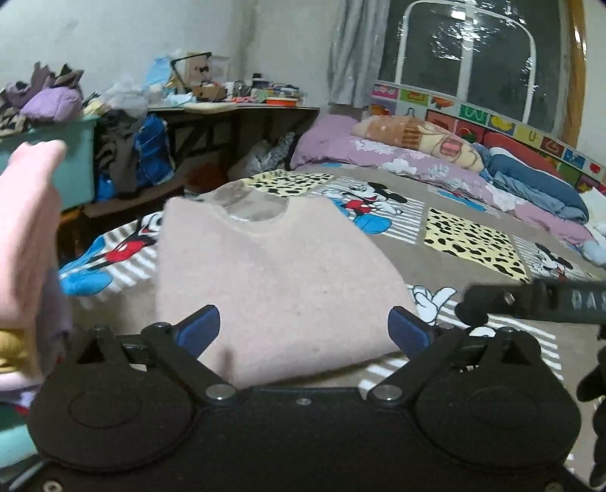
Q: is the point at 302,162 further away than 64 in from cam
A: No
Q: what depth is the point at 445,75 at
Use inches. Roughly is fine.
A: The point at 445,75 sits about 47 in away.
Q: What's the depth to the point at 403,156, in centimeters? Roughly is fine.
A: Roughly 107 cm from the viewpoint.
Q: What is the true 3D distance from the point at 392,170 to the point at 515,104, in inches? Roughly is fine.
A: I'd say 36 in.
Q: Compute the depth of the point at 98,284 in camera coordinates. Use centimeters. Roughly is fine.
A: Roughly 30 cm from the viewpoint.
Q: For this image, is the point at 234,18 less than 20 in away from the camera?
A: No
